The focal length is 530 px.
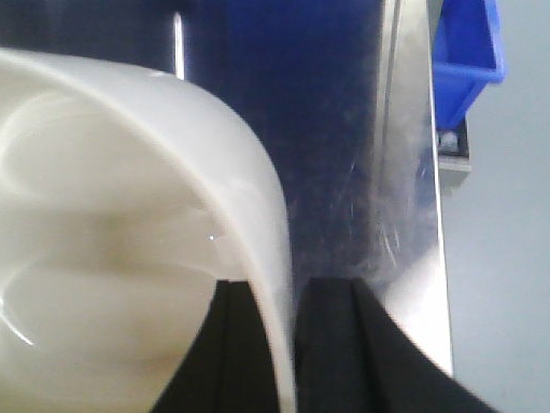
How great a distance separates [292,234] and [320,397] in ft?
0.792

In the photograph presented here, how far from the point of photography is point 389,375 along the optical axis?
0.255ft

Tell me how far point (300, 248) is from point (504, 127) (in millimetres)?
1208

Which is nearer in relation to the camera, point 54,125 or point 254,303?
point 254,303

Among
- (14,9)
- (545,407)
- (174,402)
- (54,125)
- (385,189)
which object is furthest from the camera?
(545,407)

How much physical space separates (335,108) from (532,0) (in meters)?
1.486

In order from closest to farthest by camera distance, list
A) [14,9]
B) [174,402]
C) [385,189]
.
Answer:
[174,402] → [385,189] → [14,9]

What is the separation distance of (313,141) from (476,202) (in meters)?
0.999

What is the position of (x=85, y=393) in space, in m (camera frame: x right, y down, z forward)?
(-0.056, 0.055, 0.164)

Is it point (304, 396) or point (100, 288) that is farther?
point (100, 288)

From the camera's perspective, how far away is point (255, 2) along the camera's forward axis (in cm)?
41.6

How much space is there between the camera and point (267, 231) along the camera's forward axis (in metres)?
0.105

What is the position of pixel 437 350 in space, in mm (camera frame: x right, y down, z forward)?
(88, 78, 294)

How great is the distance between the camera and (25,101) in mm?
148

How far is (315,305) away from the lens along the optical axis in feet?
0.325

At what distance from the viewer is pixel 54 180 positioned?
0.536 feet

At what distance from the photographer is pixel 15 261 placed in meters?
0.164

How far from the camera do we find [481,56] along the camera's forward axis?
1.026 m

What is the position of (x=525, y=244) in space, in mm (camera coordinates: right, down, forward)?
(561, 84, 1193)

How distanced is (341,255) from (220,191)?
0.232 meters

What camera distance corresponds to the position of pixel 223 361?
0.084m

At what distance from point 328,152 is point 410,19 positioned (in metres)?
0.135
